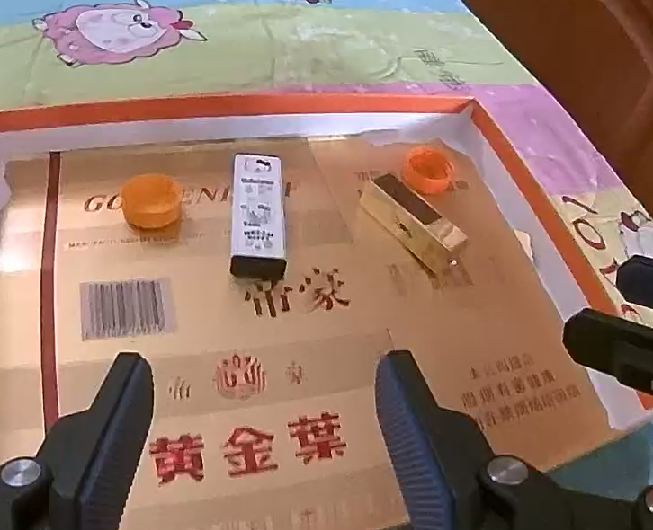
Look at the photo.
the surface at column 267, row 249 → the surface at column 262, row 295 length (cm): 2.1
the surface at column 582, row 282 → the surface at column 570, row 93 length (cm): 56.2
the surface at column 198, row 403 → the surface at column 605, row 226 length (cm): 29.0
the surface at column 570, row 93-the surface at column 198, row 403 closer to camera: surface at column 198, row 403
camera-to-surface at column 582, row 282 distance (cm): 27.3
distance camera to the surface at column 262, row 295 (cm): 24.7
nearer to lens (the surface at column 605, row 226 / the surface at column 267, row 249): surface at column 267, row 249
